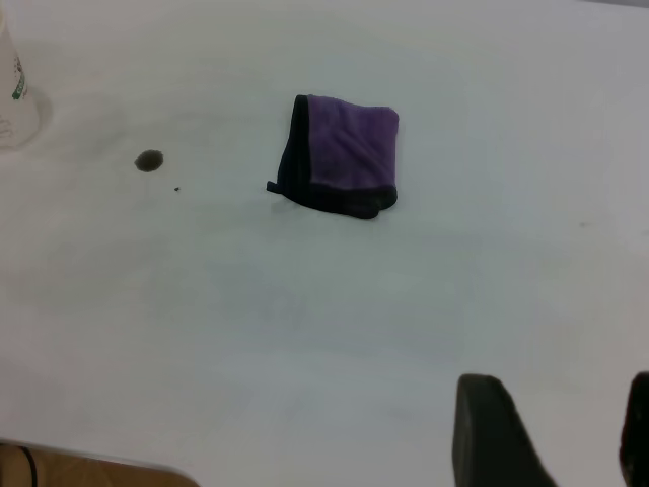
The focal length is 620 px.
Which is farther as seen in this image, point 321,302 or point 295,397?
point 321,302

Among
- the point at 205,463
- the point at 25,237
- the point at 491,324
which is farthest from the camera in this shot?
the point at 25,237

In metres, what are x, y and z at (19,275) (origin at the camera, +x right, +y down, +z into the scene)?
(-0.255, 0.023, 0.532)

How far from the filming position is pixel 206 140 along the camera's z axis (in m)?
0.61

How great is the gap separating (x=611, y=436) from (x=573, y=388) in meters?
0.04

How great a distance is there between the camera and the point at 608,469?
0.45m

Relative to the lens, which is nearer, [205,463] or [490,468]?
[490,468]

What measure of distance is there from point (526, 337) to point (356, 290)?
14.3 cm

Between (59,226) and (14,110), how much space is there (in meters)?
0.13

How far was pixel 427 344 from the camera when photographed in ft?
1.64

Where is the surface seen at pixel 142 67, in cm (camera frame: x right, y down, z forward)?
(-18.8, -19.3, 66.1)

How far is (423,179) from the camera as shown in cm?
58.7

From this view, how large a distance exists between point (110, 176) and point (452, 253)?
32.7 centimetres

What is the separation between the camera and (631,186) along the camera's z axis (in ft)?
1.92

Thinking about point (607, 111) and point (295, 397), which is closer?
point (295, 397)

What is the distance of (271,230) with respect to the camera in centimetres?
55.6

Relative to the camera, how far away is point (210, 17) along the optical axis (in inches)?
27.65

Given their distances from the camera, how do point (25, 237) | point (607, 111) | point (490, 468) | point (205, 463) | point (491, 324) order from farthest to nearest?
point (607, 111), point (25, 237), point (491, 324), point (205, 463), point (490, 468)

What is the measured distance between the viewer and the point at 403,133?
0.62 meters

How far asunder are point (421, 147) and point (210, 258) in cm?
23.3

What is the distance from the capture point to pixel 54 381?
483 millimetres

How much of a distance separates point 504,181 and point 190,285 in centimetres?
30.7

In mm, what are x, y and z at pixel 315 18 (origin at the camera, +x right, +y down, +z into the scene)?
(-3, -261, 703)
